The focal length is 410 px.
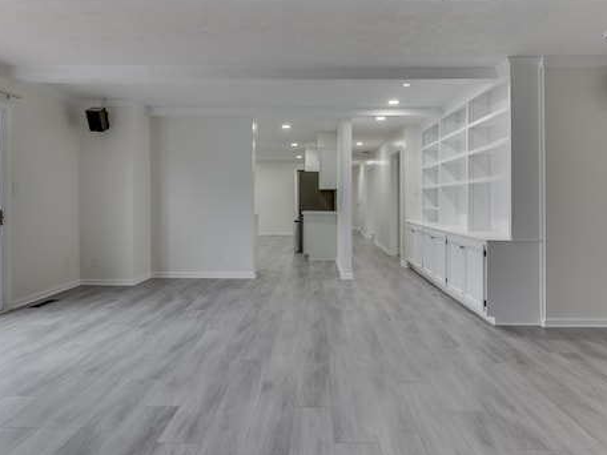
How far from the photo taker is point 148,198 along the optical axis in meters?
6.58

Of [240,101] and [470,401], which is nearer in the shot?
[470,401]

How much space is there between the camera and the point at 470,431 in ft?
7.32

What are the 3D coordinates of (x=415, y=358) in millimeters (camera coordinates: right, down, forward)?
(890, 1028, 3282)

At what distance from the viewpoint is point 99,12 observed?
3111mm

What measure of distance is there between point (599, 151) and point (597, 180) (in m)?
0.29

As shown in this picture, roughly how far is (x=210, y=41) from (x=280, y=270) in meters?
4.53

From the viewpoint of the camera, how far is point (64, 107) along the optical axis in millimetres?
5659

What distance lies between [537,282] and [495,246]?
56 cm

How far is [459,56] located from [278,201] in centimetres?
1057

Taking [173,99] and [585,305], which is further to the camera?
[173,99]

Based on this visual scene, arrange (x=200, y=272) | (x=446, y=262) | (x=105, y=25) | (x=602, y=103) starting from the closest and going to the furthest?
(x=105, y=25)
(x=602, y=103)
(x=446, y=262)
(x=200, y=272)

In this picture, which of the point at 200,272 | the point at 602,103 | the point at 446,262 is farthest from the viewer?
the point at 200,272

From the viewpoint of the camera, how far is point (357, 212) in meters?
16.5

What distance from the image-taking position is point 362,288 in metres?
5.99

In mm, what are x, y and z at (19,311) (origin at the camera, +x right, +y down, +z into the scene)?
(-3133, 926, 4702)

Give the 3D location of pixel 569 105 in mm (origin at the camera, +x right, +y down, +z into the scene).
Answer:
(2649, -1216, 4008)

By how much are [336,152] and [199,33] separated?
5.23m

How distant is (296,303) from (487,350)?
7.52 ft

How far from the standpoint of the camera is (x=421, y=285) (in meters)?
6.15

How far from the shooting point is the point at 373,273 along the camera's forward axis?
7192 millimetres

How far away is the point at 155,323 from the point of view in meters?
4.24

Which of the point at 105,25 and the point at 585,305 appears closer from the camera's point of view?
the point at 105,25
